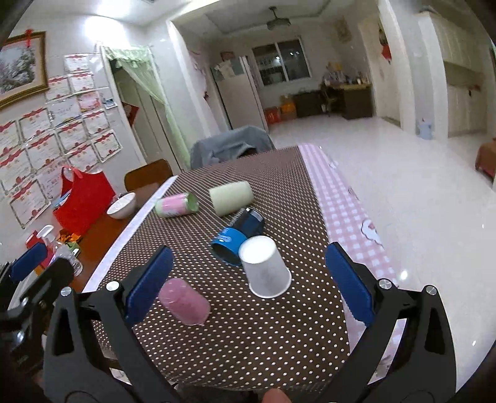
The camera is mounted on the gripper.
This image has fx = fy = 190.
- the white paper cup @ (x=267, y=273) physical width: 6 cm
